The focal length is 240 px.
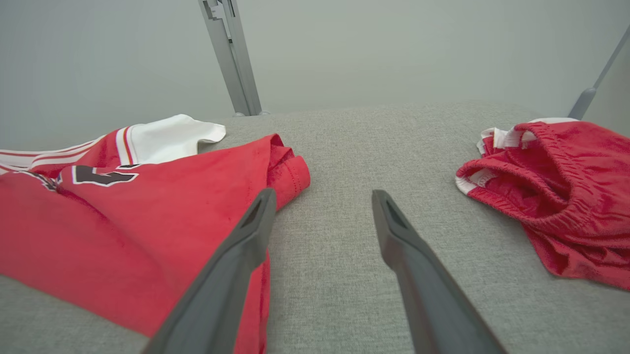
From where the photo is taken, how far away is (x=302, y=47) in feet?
1.884

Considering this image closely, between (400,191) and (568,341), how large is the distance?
0.139m

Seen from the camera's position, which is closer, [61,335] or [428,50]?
[61,335]

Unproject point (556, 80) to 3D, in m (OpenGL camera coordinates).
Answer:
(0.649, 0.255, -0.627)

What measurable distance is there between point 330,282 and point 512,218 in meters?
0.154

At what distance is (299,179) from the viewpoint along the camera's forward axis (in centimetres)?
21.2

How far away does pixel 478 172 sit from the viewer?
0.713 feet

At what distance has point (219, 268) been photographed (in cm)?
6.9

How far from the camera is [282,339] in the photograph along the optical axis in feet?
0.464

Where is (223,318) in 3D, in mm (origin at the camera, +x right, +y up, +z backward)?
(-23, -36, -60)

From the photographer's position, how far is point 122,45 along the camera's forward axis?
559mm

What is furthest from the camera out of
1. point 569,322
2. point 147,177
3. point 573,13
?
point 573,13

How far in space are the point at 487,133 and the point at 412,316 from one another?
0.257 m

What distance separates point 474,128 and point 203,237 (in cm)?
31.9

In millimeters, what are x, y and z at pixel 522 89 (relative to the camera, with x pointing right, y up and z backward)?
(563, 233, -642)

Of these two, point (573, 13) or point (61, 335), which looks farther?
point (573, 13)

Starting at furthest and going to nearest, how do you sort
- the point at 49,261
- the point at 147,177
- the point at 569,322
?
the point at 147,177 > the point at 49,261 > the point at 569,322

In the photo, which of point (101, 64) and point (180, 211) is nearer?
point (180, 211)

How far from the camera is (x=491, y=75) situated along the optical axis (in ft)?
2.031

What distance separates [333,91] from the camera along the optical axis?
641mm

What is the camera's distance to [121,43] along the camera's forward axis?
556 millimetres

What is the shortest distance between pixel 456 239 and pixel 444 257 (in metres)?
0.021

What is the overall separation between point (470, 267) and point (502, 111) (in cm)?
28.3
